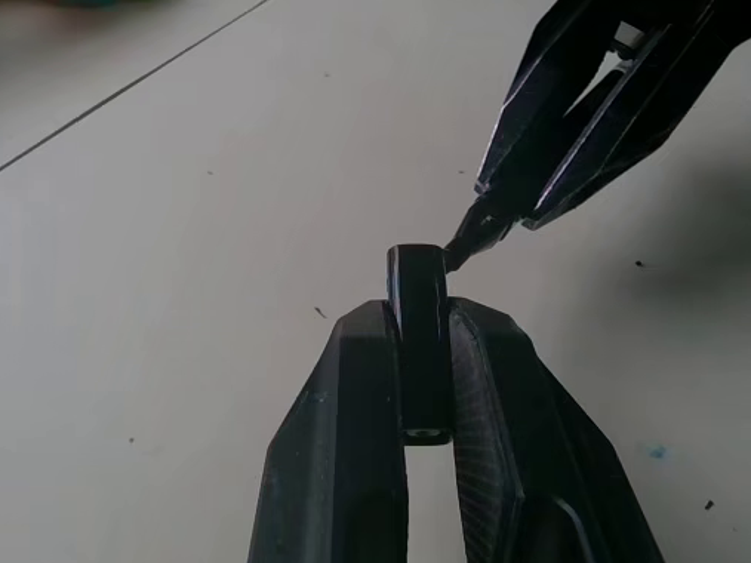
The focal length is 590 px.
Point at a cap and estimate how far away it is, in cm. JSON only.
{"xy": [418, 338], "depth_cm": 9.2}
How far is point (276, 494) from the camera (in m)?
0.06
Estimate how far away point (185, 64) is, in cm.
23.3
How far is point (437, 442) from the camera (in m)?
0.09
